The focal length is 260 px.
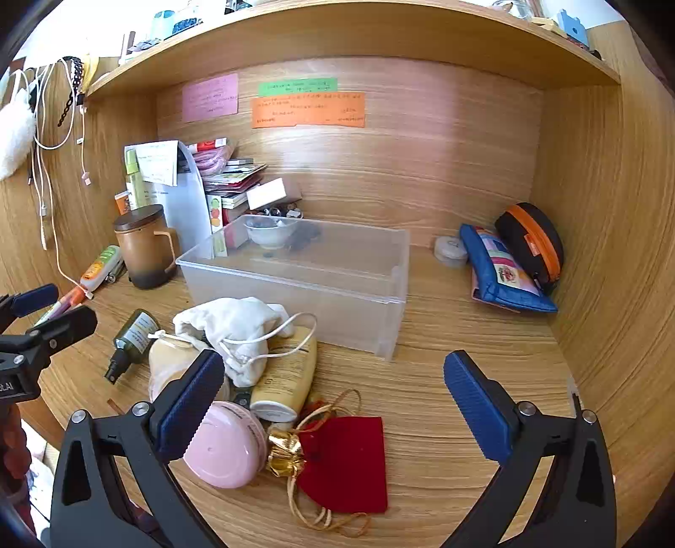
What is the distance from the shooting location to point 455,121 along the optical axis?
33.7 centimetres

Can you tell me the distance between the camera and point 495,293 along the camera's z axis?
27.3cm

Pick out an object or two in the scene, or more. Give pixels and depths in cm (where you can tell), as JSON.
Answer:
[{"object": "cream tube", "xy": [287, 375], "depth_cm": 20.2}, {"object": "clear plastic bin", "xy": [303, 286]}, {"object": "white drawstring bag", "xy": [236, 324], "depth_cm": 18.7}, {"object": "red pouch", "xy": [347, 459], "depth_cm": 15.2}, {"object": "pink round case", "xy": [223, 453], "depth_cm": 12.4}]

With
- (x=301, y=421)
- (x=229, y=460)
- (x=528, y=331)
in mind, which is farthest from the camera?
(x=528, y=331)

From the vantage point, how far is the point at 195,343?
0.183 metres

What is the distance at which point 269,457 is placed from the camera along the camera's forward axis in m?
0.141

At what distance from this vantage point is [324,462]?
0.483ft

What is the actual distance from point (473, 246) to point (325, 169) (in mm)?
283

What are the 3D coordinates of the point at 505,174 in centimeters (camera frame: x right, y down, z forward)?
(30.1, -18.5, 35.7)

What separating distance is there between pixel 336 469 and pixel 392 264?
281mm

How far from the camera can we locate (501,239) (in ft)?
1.170

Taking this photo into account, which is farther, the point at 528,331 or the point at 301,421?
the point at 528,331

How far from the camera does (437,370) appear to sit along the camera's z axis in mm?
237

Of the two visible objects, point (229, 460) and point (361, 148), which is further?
point (361, 148)

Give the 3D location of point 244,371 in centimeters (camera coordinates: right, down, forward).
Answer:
(-6.5, 6.7, 17.6)

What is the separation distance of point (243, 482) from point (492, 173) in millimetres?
518

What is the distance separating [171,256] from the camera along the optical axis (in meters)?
0.352

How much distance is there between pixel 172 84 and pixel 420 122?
510 mm
